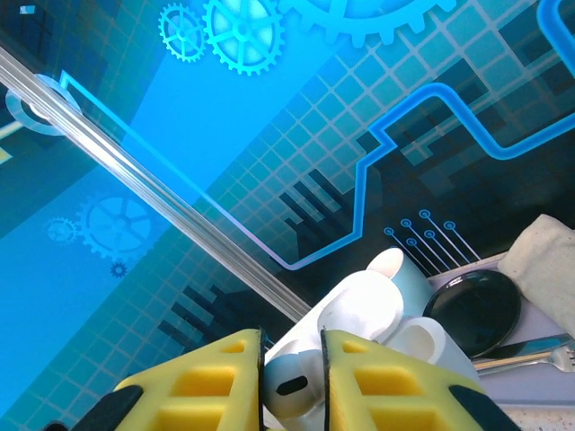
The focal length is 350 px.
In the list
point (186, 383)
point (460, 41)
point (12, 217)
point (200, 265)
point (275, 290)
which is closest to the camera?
point (186, 383)

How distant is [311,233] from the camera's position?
69.7 centimetres

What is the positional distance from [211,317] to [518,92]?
25.65 inches

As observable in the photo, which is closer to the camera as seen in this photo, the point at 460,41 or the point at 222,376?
the point at 222,376

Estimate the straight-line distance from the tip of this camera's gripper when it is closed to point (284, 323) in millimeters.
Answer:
782

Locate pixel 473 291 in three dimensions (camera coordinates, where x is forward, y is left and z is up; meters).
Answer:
(0.521, -0.276, -0.108)

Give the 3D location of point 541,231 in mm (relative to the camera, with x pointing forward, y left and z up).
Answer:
(467, -339, -16)

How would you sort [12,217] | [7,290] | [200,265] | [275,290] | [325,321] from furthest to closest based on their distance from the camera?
[275,290]
[200,265]
[12,217]
[7,290]
[325,321]

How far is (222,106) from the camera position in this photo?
0.58 meters

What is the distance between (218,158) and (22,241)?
36.1cm

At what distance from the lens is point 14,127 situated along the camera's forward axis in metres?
0.66

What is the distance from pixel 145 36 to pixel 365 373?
624 millimetres

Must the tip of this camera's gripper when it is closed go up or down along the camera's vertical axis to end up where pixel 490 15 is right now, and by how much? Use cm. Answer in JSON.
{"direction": "up", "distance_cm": 25.6}

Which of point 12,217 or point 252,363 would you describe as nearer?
point 252,363

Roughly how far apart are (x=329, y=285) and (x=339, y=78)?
45.8cm

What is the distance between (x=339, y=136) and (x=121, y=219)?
46.7cm

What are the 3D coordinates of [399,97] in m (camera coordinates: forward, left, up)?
(0.468, -0.148, 0.163)

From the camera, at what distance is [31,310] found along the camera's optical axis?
561 millimetres

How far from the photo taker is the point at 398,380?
69 millimetres

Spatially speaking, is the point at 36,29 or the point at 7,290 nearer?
the point at 7,290

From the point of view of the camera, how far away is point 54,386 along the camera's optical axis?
1.768 feet

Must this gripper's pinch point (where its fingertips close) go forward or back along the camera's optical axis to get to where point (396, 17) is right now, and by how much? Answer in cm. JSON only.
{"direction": "forward", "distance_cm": 31.8}

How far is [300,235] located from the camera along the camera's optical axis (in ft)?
2.34

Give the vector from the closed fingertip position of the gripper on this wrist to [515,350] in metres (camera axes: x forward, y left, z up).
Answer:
(0.331, -0.275, -0.126)

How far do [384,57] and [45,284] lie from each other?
2.080ft

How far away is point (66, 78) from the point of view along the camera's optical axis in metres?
0.67

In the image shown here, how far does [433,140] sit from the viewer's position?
489 millimetres
